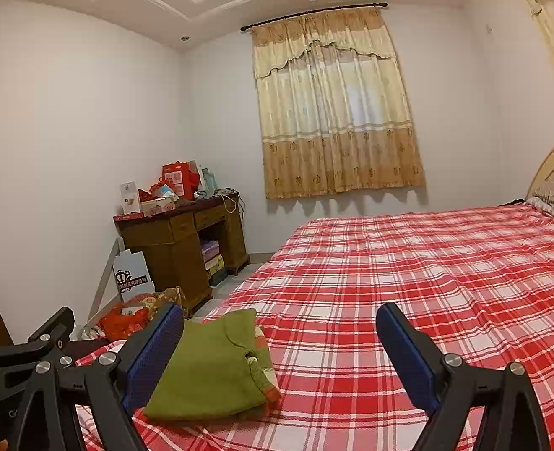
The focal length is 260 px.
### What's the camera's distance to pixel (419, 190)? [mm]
2099 mm

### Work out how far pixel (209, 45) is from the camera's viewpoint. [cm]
239.4 cm

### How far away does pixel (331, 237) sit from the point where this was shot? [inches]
47.1 in

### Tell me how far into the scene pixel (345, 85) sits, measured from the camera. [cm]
207.7 cm

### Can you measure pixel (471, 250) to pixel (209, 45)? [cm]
311.6 cm

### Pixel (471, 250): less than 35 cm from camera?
Nope

